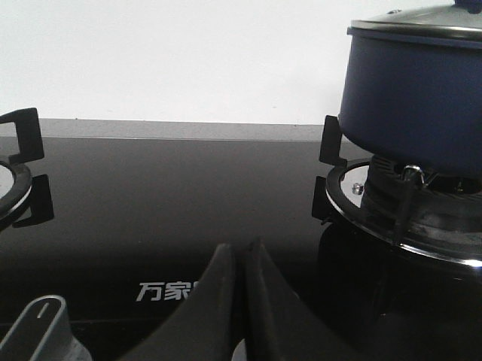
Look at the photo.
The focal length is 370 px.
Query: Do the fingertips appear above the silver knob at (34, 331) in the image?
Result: yes
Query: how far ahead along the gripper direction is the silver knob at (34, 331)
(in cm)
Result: 2.7 centimetres
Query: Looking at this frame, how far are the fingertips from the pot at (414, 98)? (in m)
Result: 0.182 metres
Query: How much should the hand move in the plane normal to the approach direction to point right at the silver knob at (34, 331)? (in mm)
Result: 87 millimetres to the left, 49 millimetres down
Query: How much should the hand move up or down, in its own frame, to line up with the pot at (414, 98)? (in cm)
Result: 2.8 centimetres up
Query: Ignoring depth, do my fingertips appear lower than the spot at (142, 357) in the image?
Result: no
